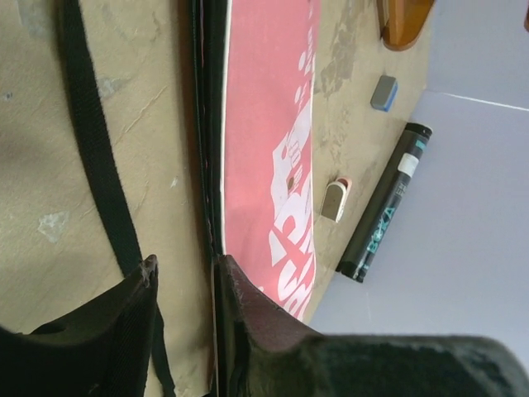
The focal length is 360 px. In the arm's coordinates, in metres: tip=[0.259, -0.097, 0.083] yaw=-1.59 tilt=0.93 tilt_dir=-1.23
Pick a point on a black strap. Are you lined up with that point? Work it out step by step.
Black strap: at (83, 94)
Going straight down, the gripper lands at: (88, 204)
Offset right in the picture ≈ 0.006 m
Offset up in the picture ≈ 0.057 m
Picture right, in the arm's axes = (cos(yaw), sin(yaw)) = (cos(-1.59), sin(-1.59)) = (-0.019, -1.000)
Picture up, in the arm's axes = (-sin(yaw), cos(yaw)) = (1.000, -0.019)
Move = offset right × picture right + offset up × picture up = 0.006 × (-0.019, -1.000) + 0.057 × (1.000, -0.019) = (0.057, -0.007) m
New position = tip + move = (0.259, -0.097) + (0.057, -0.007) = (0.316, -0.104) m
Distance to move = √(0.057² + (-0.007)²) = 0.057 m
Lined up (within 0.02 m)? 0.057 ≥ 0.02, so no
